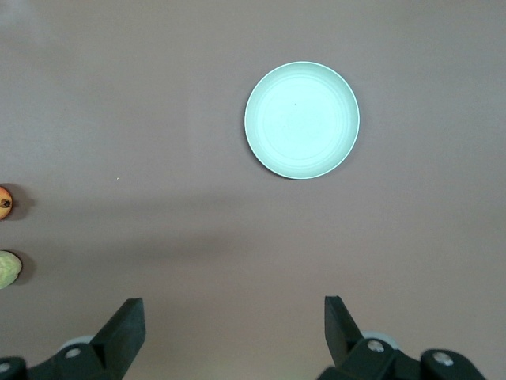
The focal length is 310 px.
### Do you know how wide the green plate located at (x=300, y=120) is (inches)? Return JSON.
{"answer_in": 9.1}

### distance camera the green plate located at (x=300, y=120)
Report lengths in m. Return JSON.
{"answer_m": 0.616}

